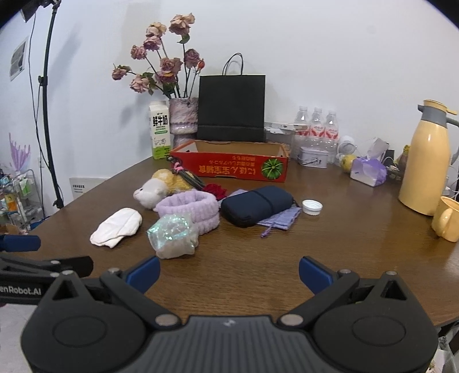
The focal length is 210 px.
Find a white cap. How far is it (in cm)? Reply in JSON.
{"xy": [312, 207], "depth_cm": 39.6}
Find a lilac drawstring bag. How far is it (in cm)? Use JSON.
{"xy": [283, 217], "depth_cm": 36.3}
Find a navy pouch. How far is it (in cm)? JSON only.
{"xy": [256, 205], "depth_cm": 36.4}
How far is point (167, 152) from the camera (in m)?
0.806
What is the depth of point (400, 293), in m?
0.061
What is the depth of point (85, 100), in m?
0.892
